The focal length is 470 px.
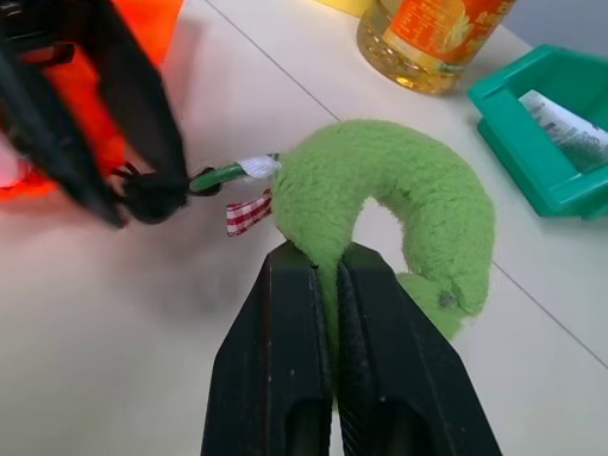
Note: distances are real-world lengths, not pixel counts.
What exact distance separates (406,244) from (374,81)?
303mm

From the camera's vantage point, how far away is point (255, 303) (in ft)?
0.251

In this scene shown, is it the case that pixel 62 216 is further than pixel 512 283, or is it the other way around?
pixel 512 283

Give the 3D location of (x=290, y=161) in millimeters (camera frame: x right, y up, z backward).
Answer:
(-3, 13, -89)

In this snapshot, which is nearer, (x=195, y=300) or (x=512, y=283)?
(x=195, y=300)

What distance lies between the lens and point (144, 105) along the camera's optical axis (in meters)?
0.147

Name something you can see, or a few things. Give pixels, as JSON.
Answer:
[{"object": "green plush ring", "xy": [395, 210]}]

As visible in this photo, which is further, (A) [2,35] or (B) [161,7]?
(B) [161,7]

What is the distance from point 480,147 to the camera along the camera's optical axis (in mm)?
378

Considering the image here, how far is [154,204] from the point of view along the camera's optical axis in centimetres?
13.2

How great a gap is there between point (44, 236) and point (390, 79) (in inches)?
11.73

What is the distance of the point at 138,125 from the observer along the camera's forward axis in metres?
0.153

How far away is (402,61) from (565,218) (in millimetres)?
171

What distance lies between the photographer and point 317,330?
0.220 ft

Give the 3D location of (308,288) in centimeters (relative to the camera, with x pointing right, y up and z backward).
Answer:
(0.1, -1.0, -7.5)

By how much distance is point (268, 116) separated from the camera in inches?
11.60

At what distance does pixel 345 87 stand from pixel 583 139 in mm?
185

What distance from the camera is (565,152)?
378 mm
